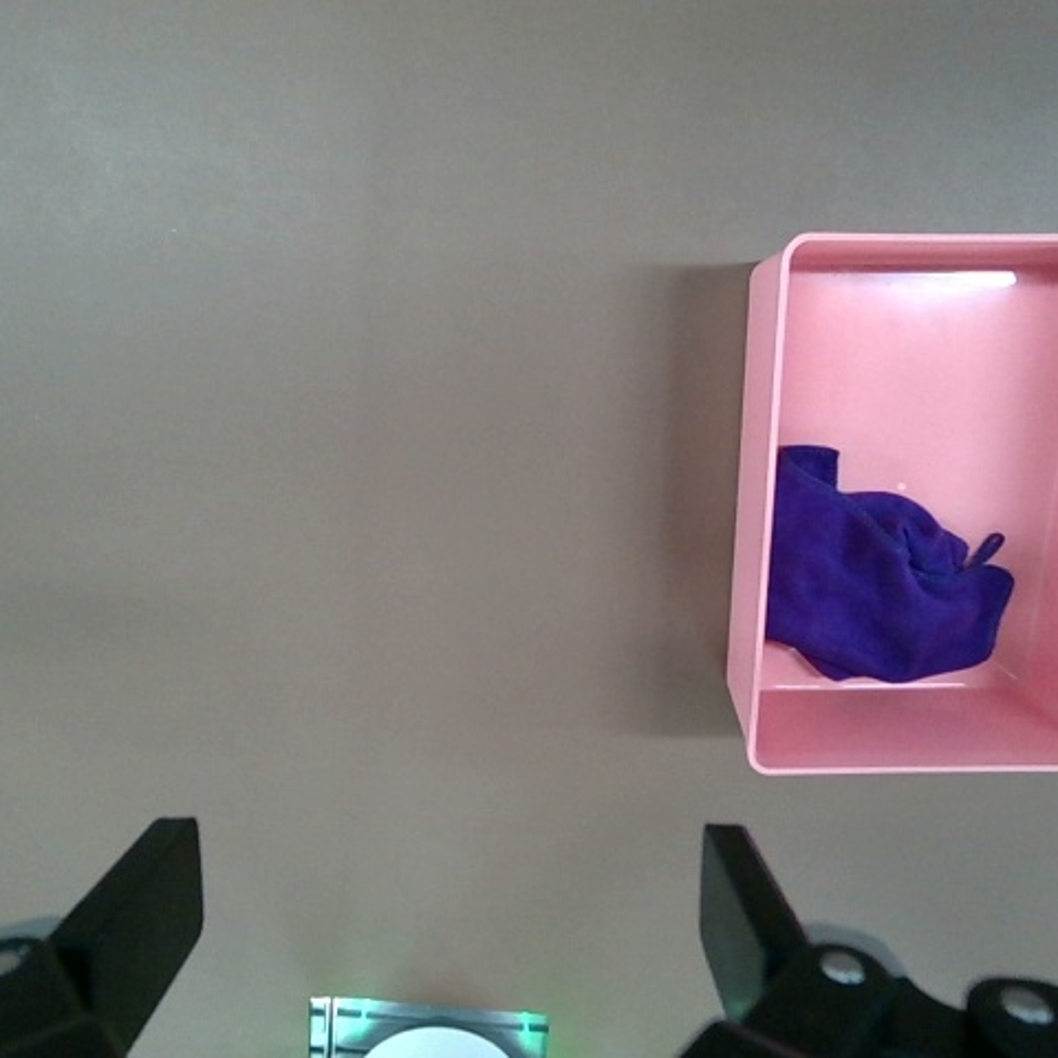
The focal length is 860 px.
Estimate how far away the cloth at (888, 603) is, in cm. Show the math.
Physical span ≈ 12.9 cm
Endpoints: (882, 679), (897, 494)
Span in pixels = √((897 − 882)² + (679 − 494)²) = 186 px
Depth = focal length × physical span ÷ span in pixels = 860 × 12.9 ÷ 186 = 59.6 cm
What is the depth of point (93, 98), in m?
0.527
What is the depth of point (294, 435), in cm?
57.9
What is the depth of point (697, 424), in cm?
57.8
